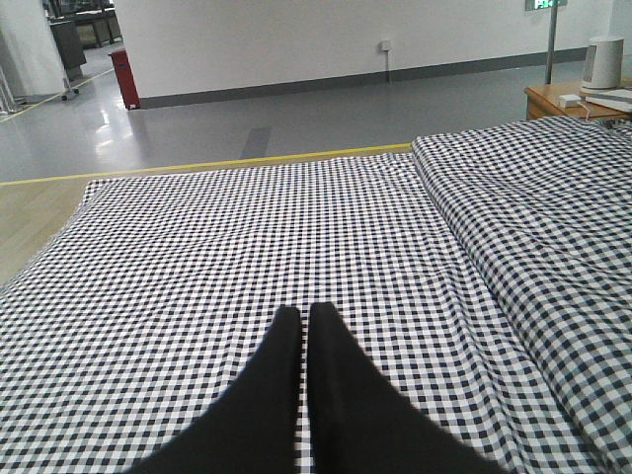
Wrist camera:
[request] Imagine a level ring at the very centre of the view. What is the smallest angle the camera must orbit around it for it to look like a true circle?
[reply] 61°
